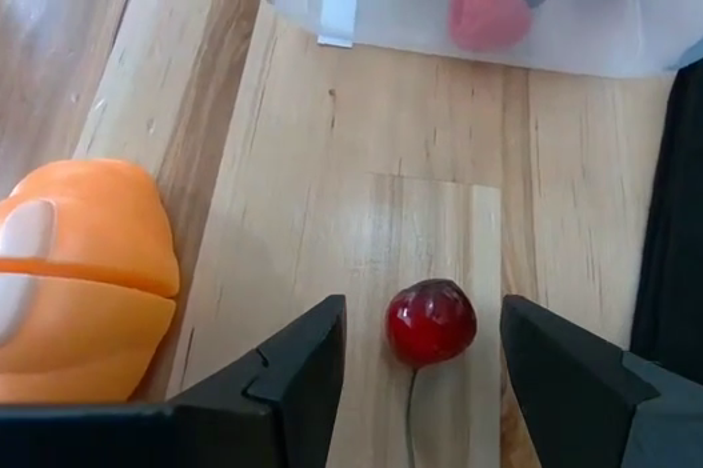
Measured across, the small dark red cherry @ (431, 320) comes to 2.3 cm.
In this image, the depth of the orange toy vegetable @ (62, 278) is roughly 8.8 cm.
